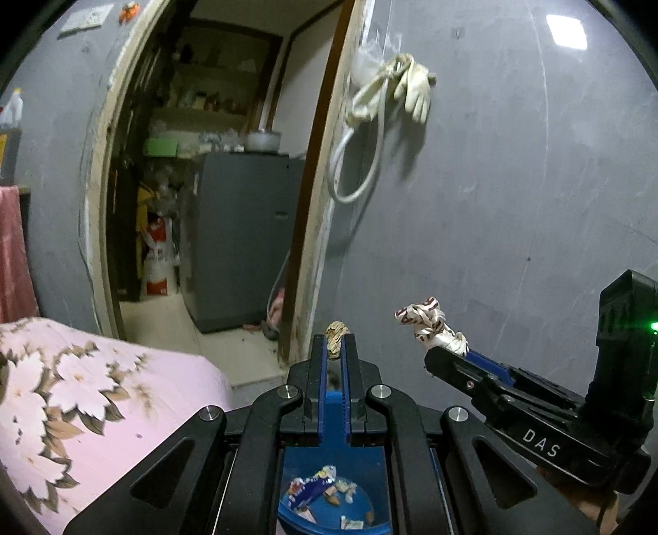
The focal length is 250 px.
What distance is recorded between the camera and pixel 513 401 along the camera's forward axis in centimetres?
8.2

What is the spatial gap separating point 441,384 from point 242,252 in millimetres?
935

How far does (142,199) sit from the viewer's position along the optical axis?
1105 millimetres

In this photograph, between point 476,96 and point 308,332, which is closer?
point 476,96

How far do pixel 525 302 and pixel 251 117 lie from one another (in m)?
1.972

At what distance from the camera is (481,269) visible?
0.526 metres

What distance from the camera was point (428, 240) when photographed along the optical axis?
0.641 meters

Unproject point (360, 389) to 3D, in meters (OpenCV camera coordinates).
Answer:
(0.010, 0.039, 0.081)

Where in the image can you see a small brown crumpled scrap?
(337,331)

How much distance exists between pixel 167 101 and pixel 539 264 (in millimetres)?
2129

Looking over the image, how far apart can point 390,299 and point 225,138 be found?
5.644ft

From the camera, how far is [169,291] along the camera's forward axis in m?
1.364

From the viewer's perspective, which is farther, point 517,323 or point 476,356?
point 517,323

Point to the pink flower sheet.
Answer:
[82, 391]

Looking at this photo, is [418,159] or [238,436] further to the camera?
[418,159]

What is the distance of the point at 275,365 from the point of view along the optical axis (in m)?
1.033

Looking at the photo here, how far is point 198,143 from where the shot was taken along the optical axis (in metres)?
1.511

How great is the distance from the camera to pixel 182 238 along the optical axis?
1228 mm

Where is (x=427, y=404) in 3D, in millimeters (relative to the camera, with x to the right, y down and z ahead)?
(290, 382, 651)
